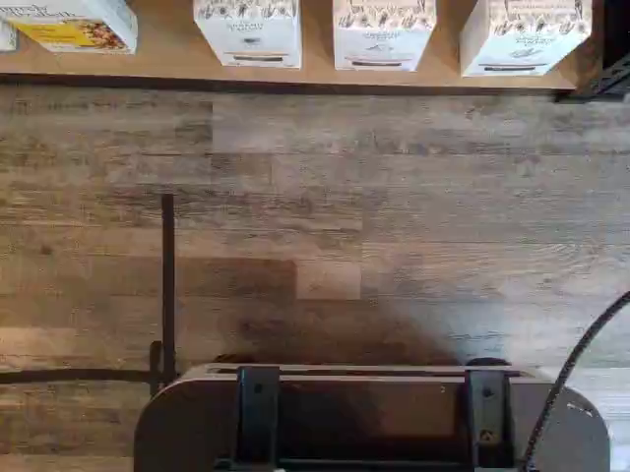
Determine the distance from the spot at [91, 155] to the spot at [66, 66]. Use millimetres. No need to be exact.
Best guess: 141 millimetres.
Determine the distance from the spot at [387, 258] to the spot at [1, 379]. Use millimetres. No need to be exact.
Best guess: 660 millimetres.
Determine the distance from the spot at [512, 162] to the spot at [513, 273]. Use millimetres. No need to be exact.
Best guess: 179 millimetres.
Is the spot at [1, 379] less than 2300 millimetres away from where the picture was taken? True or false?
True.
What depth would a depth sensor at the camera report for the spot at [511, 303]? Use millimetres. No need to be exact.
About 956 millimetres.
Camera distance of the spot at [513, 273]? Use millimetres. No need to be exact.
That's 956 millimetres.
